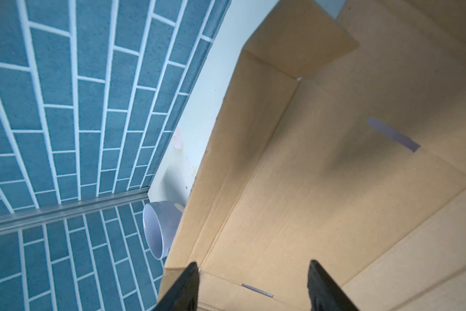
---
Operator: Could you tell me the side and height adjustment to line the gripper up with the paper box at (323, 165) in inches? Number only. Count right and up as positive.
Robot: 2.0, 1.3
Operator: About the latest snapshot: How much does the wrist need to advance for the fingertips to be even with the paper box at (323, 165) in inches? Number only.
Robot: 1.9
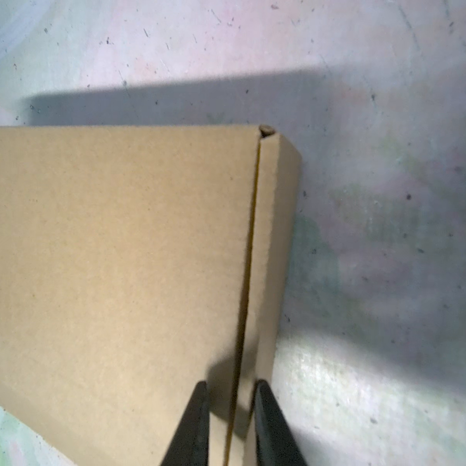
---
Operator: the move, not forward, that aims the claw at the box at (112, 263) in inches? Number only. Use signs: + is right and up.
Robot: -1.9, 1.2
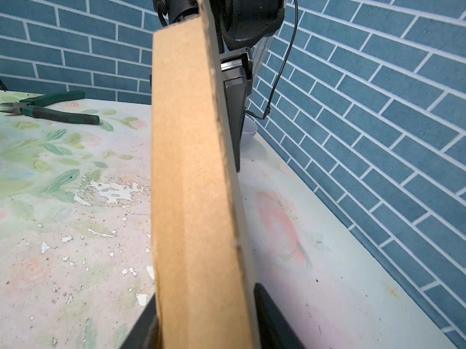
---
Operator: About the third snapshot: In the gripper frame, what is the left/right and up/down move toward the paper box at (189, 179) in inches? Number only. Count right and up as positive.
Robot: -0.3, 2.0
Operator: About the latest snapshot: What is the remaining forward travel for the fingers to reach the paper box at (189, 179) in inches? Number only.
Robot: 0.5
